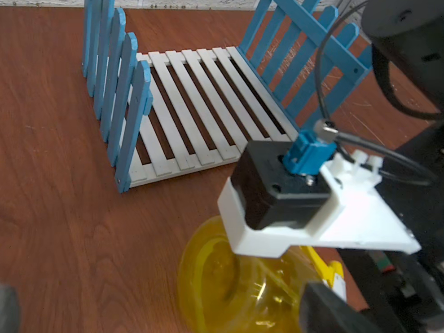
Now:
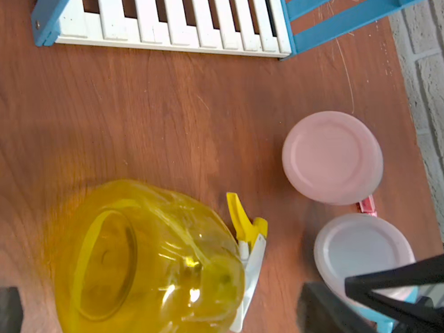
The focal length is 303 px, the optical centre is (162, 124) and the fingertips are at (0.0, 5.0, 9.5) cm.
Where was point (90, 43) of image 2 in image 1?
[149, 181]
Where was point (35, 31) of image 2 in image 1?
[118, 185]
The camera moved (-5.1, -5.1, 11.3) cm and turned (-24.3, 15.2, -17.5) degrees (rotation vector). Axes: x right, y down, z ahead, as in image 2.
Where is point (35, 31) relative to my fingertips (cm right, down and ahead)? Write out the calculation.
In image 1: (118, 185)
Lens distortion: small
With the camera's turn undone = (118, 185) rotated by (24.3, -15.2, 17.5) degrees = (31, 24)
Disparity in y = 24 - 31 = -7 px, too small to triangulate
Estimated depth ≈ 20.4 cm
Right of the camera ≈ -8.6 cm
Down from the camera ≈ -5.9 cm
From the fingertips = (right, down, depth) - fingertips = (-8.6, -5.9, 20.4) - (0.0, 5.0, 9.5) = (-8.6, -10.9, 10.9) cm
Would the fingertips close on that exact spot? no
